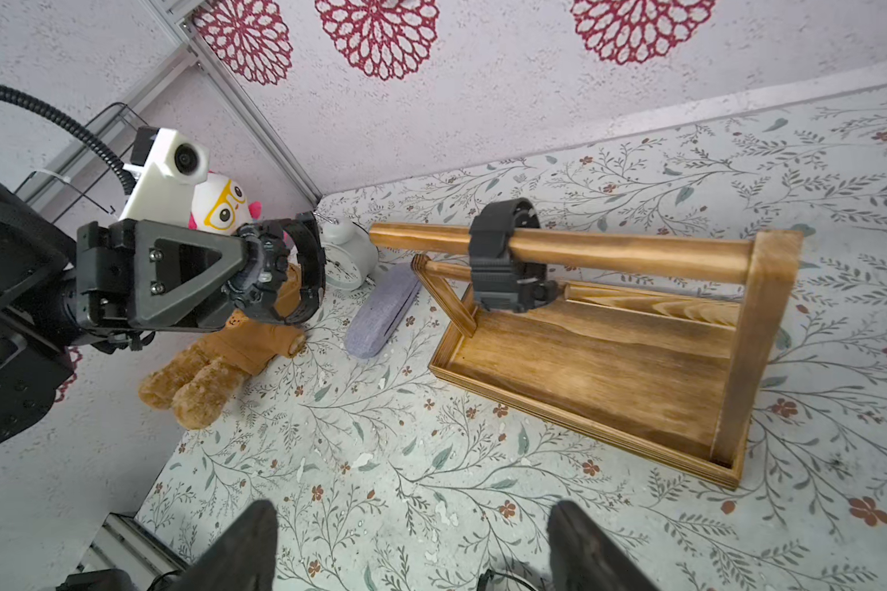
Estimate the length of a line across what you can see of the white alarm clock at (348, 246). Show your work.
Physical size ≈ 11.7 cm
Opposite edges: (345, 219), (355, 289)
Size in the image = √((355 - 345)² + (289 - 219)²) = 71 px
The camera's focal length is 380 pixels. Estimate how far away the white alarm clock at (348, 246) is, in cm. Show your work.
Distance = focal length × physical size / size in the image = 380 × 11.7 / 71 = 62.6 cm
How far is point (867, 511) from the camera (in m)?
0.27
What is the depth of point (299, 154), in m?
0.91
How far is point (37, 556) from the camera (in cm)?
58.8
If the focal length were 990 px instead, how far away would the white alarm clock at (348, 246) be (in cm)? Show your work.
Distance = focal length × physical size / size in the image = 990 × 11.7 / 71 = 163.1 cm
